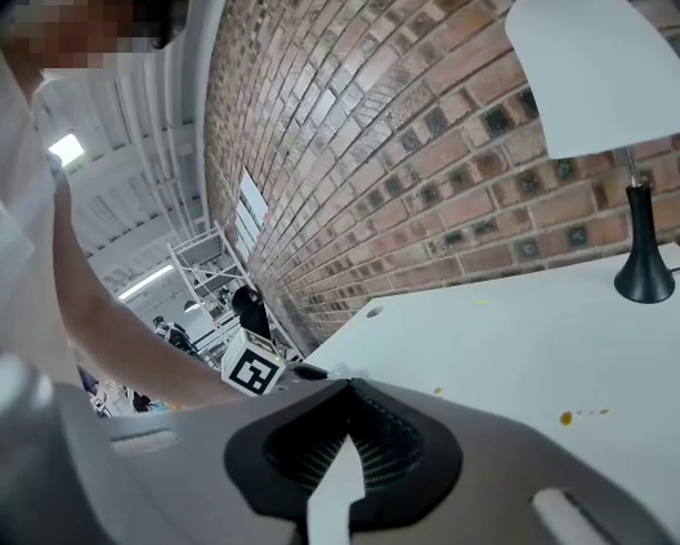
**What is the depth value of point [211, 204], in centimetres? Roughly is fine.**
About 204 centimetres

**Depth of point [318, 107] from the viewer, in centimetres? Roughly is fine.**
About 47 centimetres

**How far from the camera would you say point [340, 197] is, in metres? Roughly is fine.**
About 0.59 metres

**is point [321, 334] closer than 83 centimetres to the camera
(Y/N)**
N

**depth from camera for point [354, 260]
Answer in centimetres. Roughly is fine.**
About 69 centimetres

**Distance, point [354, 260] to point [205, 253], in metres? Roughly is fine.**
About 2.54 metres

